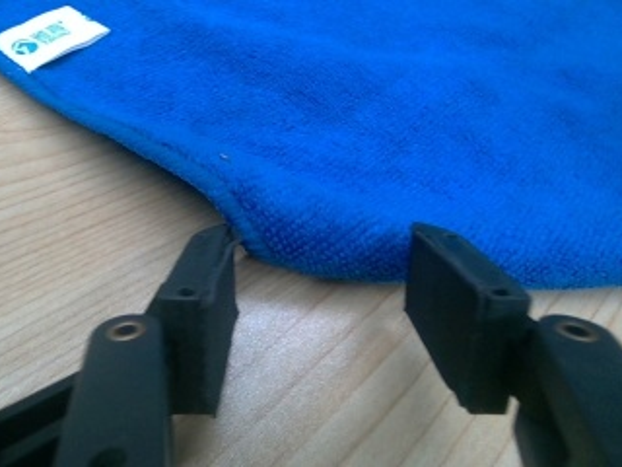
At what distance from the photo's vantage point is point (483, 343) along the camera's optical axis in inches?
2.87

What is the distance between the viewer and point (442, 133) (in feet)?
0.482

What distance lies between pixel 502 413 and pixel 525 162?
0.099 m

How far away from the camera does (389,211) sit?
11.2 cm

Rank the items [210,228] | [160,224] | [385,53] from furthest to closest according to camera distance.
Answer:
[385,53]
[160,224]
[210,228]

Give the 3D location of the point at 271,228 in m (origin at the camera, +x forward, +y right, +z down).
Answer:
(0.095, -0.009, -0.001)

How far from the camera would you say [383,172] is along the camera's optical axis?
4.99 inches

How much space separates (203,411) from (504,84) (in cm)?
17.1

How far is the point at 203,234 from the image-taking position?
0.293ft

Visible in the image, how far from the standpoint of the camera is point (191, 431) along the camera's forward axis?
0.091 meters

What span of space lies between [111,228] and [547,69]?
19.3 centimetres

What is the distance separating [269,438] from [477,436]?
0.169 feet

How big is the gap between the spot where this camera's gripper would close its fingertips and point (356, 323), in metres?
0.021

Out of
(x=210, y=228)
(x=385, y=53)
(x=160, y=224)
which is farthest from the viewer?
(x=385, y=53)

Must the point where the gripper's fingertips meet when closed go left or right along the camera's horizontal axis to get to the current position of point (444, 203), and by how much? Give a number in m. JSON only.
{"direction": "right", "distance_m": 0.036}

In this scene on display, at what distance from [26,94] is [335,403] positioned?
133mm

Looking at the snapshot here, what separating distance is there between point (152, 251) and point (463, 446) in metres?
0.092

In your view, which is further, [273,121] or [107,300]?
[273,121]

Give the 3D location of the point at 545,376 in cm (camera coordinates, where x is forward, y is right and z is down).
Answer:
(6.5, 3.4, 2.1)

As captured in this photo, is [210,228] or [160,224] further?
[160,224]

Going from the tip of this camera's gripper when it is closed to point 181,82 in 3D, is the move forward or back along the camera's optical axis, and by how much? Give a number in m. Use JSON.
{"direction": "forward", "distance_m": 0.020}

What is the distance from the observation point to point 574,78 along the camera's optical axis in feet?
0.637

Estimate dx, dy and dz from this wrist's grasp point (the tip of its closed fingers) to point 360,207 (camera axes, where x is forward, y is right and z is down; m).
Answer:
(-0.008, 0.011, -0.013)

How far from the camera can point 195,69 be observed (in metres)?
0.144

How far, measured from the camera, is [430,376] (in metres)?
0.111

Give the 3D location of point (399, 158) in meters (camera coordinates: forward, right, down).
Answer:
(0.133, 0.027, -0.023)
